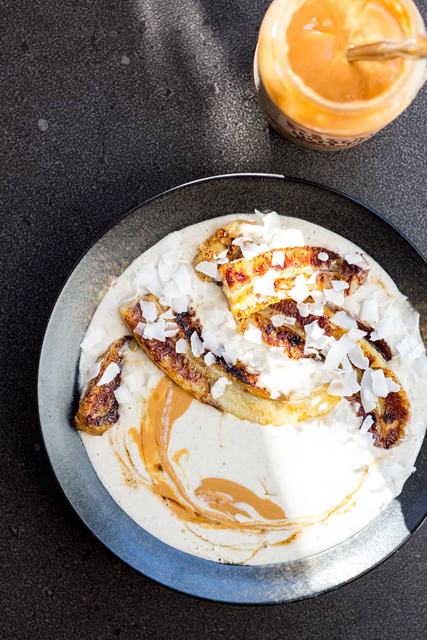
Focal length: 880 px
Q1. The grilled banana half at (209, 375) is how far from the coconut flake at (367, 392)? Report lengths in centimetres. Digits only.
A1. 9.0

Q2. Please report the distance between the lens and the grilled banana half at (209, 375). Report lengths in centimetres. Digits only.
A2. 49.2

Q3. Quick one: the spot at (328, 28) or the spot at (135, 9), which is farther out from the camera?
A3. spot at (135, 9)

